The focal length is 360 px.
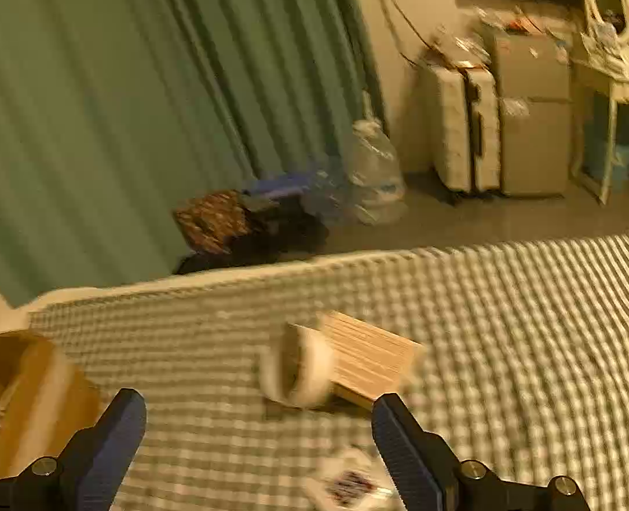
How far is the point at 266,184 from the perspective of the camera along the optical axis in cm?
203.6

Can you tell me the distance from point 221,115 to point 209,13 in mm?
606

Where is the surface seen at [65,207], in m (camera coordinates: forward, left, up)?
(0.811, 0.677, 0.156)

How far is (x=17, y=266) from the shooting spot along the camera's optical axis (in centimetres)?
67.3

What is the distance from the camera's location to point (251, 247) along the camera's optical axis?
1502mm

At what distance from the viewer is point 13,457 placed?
19.6 centimetres

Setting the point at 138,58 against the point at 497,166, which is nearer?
the point at 138,58

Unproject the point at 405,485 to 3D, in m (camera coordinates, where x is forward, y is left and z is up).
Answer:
(0.082, -0.028, -0.062)

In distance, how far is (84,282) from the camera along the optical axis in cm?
85.8

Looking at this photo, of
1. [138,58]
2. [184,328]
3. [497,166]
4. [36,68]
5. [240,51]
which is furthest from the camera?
[240,51]

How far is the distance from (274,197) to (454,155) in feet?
3.11

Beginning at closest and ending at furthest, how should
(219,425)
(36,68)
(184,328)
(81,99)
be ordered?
(219,425) → (184,328) → (36,68) → (81,99)

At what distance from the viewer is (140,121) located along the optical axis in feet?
3.98

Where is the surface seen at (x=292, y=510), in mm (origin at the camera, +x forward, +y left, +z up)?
(255, 12, -221)

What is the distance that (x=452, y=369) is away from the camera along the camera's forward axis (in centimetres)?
32.7

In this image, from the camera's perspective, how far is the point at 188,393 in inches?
14.56

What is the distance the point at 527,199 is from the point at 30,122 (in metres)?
1.97

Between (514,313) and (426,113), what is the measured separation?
1.52 m

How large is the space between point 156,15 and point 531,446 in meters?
1.98

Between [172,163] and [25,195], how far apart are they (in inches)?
31.47

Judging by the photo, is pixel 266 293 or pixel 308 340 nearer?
pixel 308 340

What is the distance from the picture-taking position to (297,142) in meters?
1.96

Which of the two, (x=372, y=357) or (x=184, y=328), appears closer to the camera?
(x=372, y=357)
